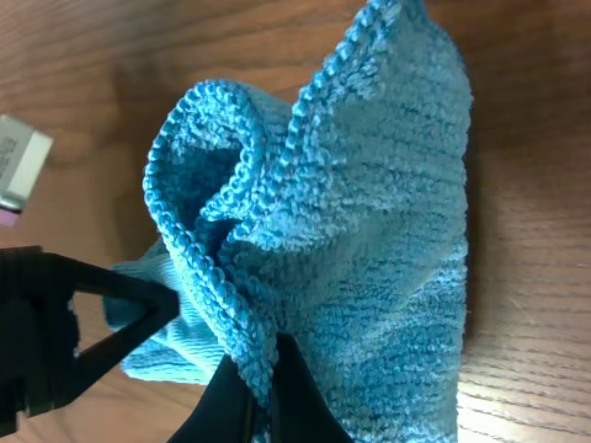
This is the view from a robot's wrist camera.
<question>distance camera point (41,59)</question>
<answer>~28 centimetres</answer>
<question>What's the depth of point (565,17) in this frame?</question>
<answer>~14 centimetres</answer>
<question>Work out which of point (520,367) and point (15,69) is closer to the camera.</question>
<answer>point (520,367)</answer>
<question>Q: distance between point (16,166) and point (307,307)?</question>
<answer>~15 centimetres</answer>
<question>From this vantage point, how far off is point (16,166)?</question>
<answer>~17 centimetres</answer>
<question>Determine the distance from point (41,59) to point (15,69).</question>
<answer>~4 centimetres</answer>
<question>Say how far point (520,367) is from point (304,167).</question>
<answer>~12 centimetres</answer>
<question>How much distance separates the camera from point (304,167)?</question>
<answer>~9 centimetres</answer>
